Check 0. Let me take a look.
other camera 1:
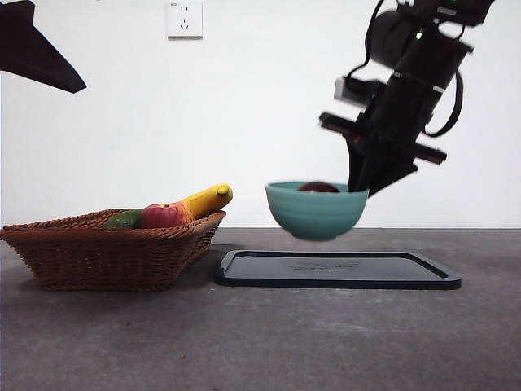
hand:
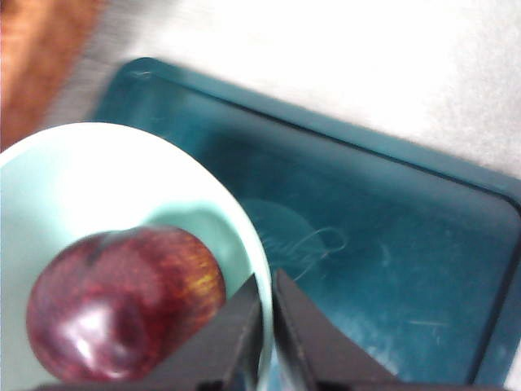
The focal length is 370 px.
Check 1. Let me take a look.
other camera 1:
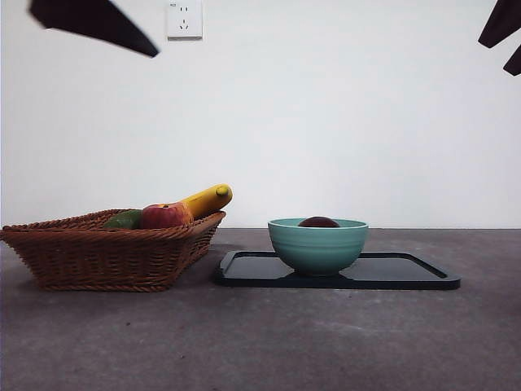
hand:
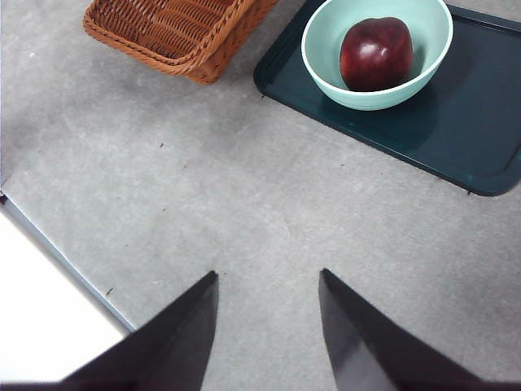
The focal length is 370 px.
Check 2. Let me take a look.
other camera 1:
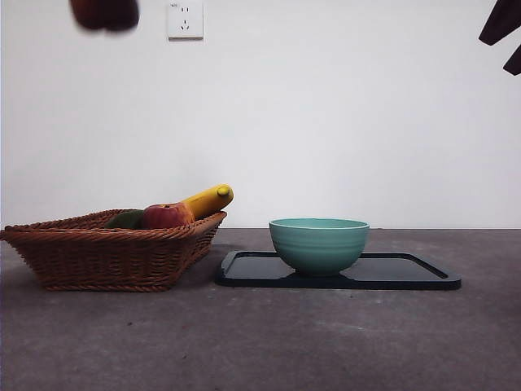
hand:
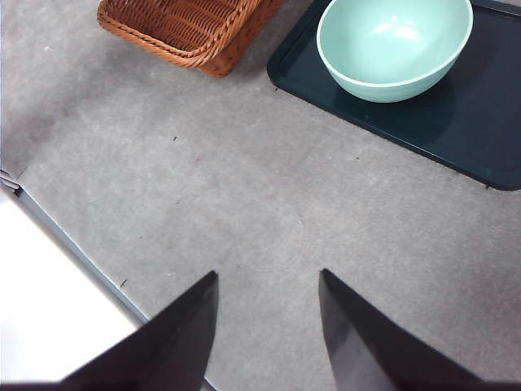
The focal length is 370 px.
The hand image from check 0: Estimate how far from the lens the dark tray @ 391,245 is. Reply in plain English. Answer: Approximately 7.5 in.
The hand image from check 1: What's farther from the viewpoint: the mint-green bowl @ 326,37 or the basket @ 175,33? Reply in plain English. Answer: I'd go with the basket.
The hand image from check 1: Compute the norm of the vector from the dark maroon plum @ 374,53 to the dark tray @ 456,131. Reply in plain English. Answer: Straight line: 3.8 in.
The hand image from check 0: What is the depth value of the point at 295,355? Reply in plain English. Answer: The camera is 3.2 in from the point at 295,355.
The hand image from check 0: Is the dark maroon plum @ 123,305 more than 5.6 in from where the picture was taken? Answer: No
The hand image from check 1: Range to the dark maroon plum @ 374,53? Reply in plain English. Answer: It's roughly 11.7 in from the lens.
